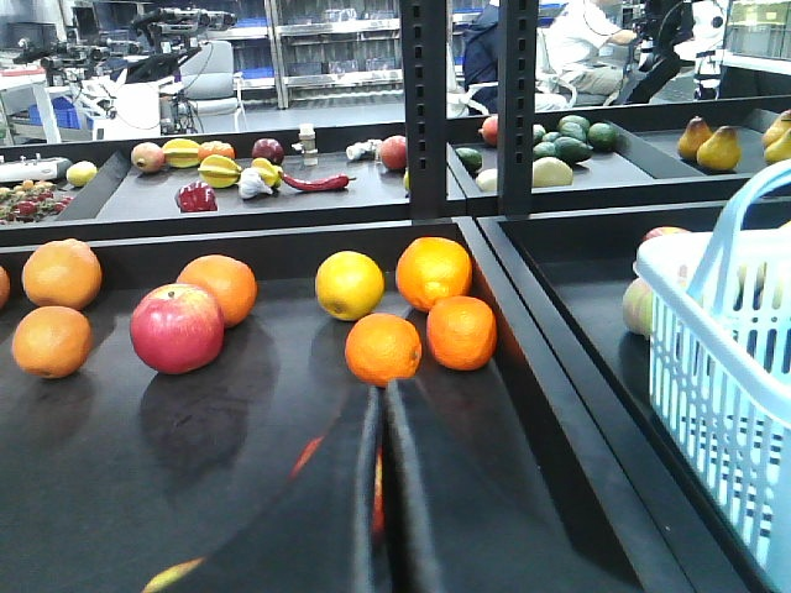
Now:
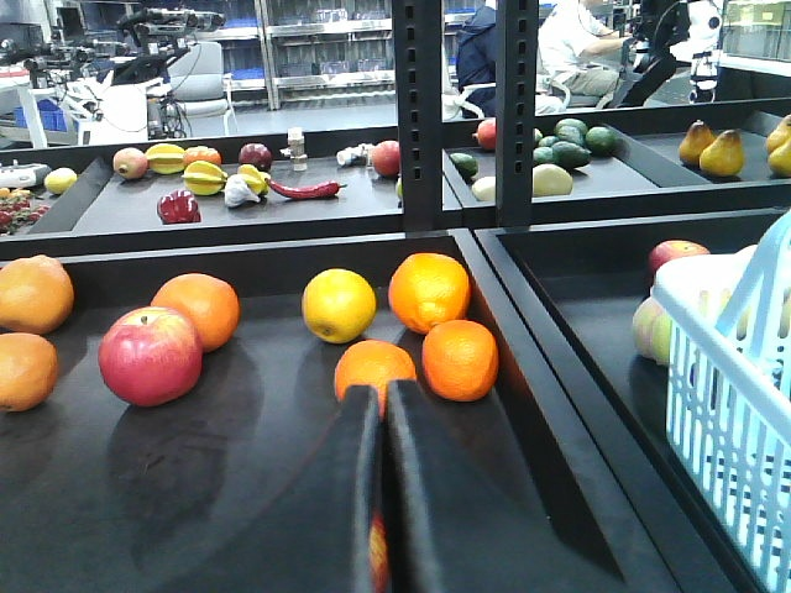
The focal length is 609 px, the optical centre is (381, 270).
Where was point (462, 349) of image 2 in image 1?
[463, 321]
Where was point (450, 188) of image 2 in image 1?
[455, 179]
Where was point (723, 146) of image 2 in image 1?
[720, 141]
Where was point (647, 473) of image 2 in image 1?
[625, 422]
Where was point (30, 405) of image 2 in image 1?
[66, 372]
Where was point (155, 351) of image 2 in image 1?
[182, 322]
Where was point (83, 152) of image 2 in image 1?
[102, 147]
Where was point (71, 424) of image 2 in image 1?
[104, 389]
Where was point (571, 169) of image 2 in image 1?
[572, 163]
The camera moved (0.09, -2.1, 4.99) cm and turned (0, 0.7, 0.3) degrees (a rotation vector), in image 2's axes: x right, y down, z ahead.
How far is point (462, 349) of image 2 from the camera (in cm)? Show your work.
In image 1: (463, 321)
Lens distortion: small
Corrected for the turn = (463, 321) rotated by (0, -0.7, -0.3) degrees = (456, 321)
Disparity in y = 321 − 349 = -28 px
Pixels from centre = 321 − 270 = 51 px
Depth = (focal length × move down − pixels from centre × move ahead) ÷ disparity = (609 × (-2.1) − 51 × 4.99) ÷ (-28) = (-1278.9 − 254.49) ÷ (-28) = -1533.39 ÷ (-28) = 54.8 cm
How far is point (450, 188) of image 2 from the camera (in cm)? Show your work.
In image 1: (455, 179)
Lens distortion: small
Corrected for the turn = (455, 179) rotated by (0, -0.7, -0.3) degrees = (447, 179)
Disparity in y = 179 − 188 = -9 px, too small to triangulate
Depth ≈ 102.2 cm
